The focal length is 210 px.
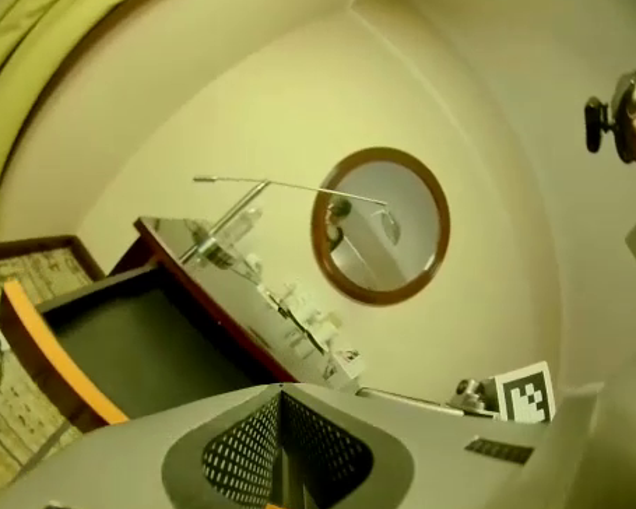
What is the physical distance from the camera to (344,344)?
1.04m

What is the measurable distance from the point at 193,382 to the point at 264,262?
696mm

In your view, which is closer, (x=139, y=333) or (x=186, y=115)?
(x=139, y=333)

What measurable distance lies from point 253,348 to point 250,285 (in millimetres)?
323

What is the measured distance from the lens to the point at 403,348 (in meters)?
1.18

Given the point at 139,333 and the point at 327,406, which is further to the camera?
the point at 139,333

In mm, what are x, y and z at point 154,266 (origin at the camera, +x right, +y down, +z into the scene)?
(-337, 18, 359)

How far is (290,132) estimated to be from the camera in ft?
3.11

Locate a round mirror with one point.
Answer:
[380, 224]

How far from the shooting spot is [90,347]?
170 mm

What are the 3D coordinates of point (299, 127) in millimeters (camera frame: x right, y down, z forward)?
(-70, -612, 956)

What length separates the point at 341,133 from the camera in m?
1.00

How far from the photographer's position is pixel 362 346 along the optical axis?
3.662 ft

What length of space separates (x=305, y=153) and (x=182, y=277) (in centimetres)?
82.7

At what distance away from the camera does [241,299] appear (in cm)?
53.9

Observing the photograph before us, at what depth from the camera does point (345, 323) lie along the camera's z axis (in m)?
1.08

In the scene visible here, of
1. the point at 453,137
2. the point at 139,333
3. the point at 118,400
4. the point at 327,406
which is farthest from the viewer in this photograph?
the point at 453,137

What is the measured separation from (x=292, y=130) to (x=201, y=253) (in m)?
0.76
